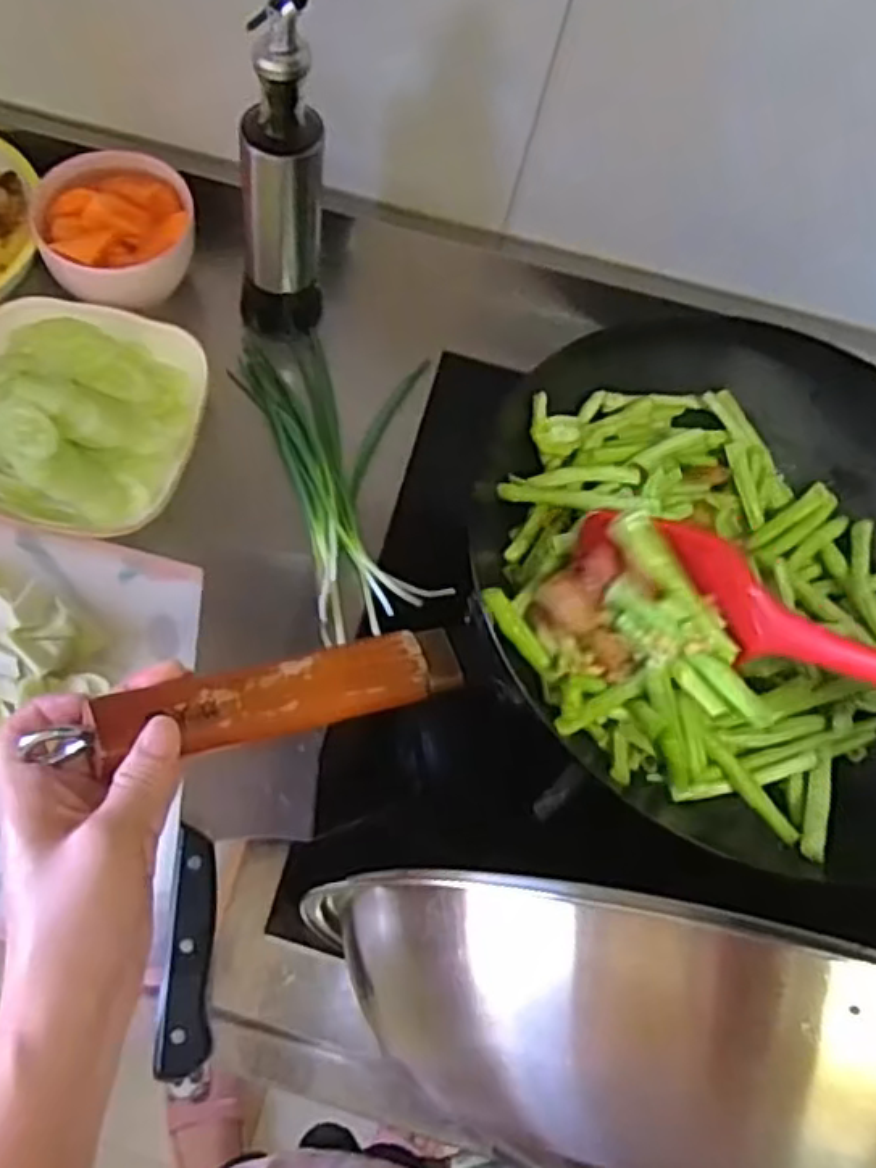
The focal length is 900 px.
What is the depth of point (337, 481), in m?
0.63
